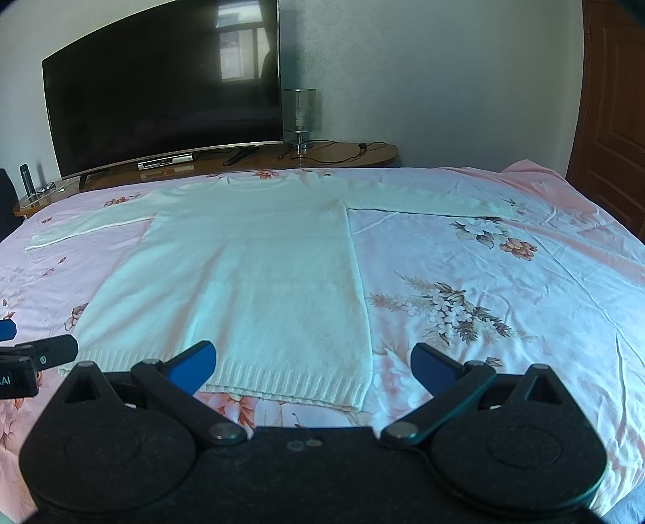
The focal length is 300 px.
Prompt: Need to know if the spot at (369,244) is further from the camera than the spot at (139,139). Answer in JSON.
Response: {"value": false}

Prompt: Given the spot at (81,188) and the spot at (321,467), return the one farther from the camera. Answer in JSON.
Response: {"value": "spot at (81,188)"}

Prompt: distance from camera to the spot at (55,277)? I need it in m. Answer in JSON.
Response: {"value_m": 0.372}

